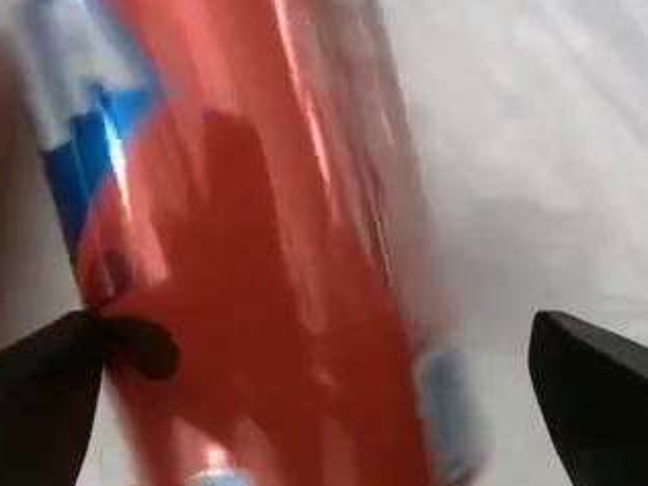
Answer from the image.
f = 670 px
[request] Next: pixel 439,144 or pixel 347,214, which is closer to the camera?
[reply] It looks like pixel 347,214 is nearer.
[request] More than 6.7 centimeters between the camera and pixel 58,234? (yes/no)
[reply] Yes
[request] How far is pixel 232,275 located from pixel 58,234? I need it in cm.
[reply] About 9.2 centimeters.
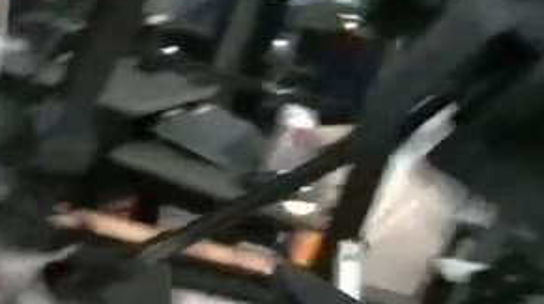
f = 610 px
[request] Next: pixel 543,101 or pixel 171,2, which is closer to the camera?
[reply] It looks like pixel 543,101 is nearer.
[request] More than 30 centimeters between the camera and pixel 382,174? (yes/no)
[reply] Yes
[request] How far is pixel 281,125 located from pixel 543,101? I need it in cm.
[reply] About 89.7 centimeters.
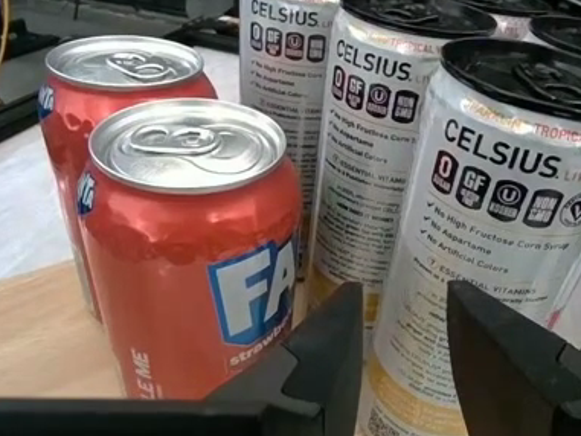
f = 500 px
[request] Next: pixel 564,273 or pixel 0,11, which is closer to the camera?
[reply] It looks like pixel 564,273 is nearer.
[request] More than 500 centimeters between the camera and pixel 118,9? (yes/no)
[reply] No
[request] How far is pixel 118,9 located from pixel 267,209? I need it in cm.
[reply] About 399.0 centimeters.
